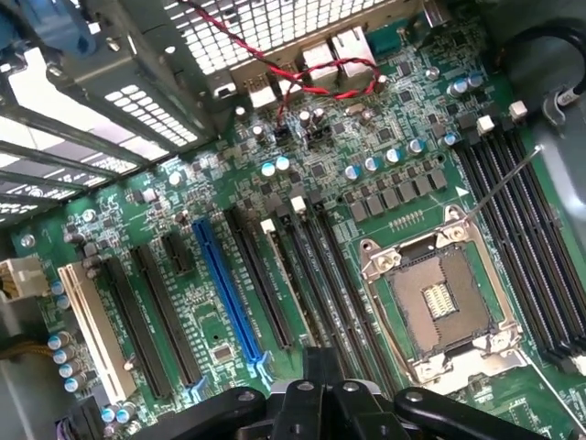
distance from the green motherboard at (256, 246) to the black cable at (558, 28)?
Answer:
Roughly 191 mm
